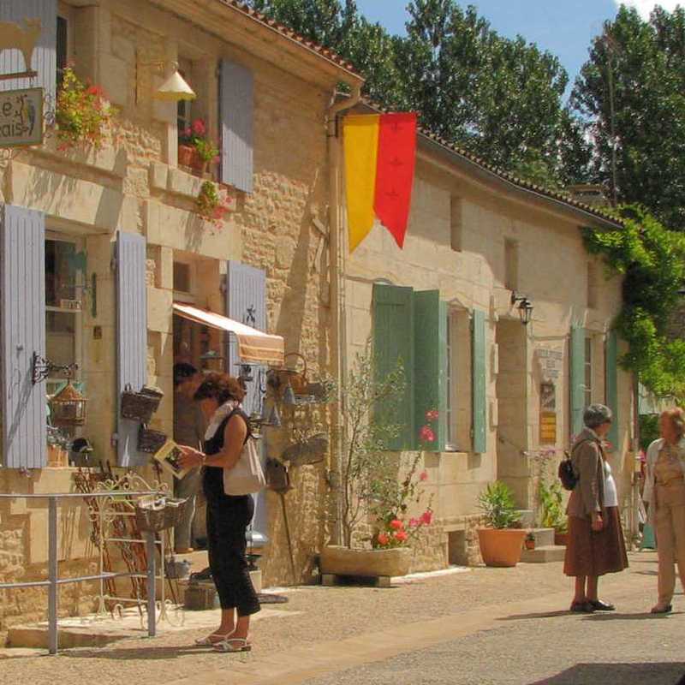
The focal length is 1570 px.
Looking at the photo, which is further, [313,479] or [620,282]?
[620,282]

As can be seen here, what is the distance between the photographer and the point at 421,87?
117 ft

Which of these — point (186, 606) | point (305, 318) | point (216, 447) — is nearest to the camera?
point (216, 447)

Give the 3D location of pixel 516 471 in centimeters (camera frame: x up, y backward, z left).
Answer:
(-162, -1962, -218)

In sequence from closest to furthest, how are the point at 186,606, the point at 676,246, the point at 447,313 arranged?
1. the point at 186,606
2. the point at 447,313
3. the point at 676,246

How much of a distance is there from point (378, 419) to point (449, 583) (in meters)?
1.76

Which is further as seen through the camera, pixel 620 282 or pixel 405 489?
pixel 620 282

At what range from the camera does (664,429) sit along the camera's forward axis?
11.5m

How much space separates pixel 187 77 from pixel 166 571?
430 centimetres

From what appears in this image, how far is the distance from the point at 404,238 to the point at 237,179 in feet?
10.1

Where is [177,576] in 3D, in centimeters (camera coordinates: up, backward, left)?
(-177, -1182, 124)

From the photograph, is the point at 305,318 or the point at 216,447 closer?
the point at 216,447

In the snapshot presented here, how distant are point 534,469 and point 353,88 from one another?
6662 mm

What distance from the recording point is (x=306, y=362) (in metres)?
14.6

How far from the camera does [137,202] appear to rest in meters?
12.2

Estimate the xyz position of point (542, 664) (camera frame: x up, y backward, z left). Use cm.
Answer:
(-175, -852, -109)

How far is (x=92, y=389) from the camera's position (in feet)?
38.8

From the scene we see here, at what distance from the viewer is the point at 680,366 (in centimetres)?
2289

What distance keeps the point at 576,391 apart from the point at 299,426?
7.22 m

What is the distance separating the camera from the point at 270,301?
1408 cm

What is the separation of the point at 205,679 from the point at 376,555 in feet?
19.7

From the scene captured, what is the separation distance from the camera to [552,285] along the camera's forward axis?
67.3ft

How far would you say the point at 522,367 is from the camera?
64.4 ft
